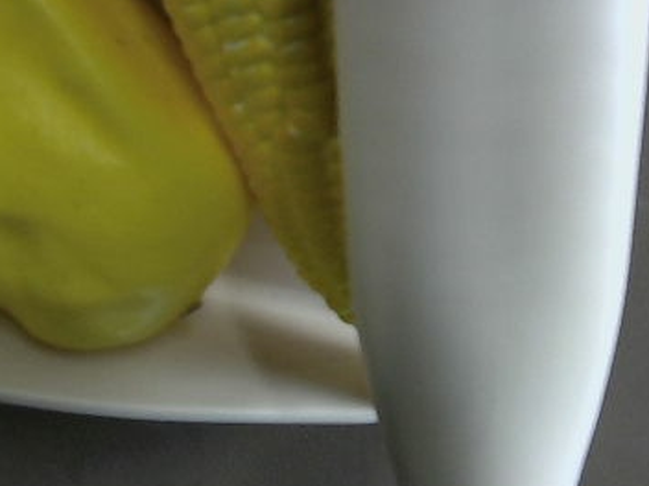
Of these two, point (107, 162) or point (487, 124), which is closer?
point (487, 124)

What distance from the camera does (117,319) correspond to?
159 mm

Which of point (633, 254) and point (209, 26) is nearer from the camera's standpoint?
point (209, 26)

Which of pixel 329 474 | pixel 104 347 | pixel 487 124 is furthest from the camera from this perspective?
pixel 329 474

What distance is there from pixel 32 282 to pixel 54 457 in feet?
0.294

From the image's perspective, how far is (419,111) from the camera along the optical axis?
99 mm

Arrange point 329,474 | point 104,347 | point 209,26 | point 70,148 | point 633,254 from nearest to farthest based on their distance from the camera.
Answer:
1. point 209,26
2. point 70,148
3. point 104,347
4. point 633,254
5. point 329,474

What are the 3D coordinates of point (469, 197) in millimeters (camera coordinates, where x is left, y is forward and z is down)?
(-17, 99, -5)

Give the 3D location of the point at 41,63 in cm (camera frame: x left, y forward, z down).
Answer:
(4.5, 13.9, -2.9)

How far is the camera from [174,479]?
0.225 meters

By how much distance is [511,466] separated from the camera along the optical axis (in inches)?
4.22

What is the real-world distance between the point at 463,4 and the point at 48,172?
79 millimetres

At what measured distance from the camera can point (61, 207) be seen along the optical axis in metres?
0.144

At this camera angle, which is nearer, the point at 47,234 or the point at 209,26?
the point at 209,26

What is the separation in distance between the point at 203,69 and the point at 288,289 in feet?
0.263

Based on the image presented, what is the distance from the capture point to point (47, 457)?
0.227 meters

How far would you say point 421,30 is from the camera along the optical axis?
0.316 ft

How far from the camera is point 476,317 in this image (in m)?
0.103

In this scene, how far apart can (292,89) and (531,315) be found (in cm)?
4.5

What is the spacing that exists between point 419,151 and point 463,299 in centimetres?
1.9

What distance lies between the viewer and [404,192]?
0.337ft

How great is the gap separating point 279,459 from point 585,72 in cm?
15.1

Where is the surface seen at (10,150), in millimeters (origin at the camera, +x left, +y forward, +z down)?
(50, 141, -15)
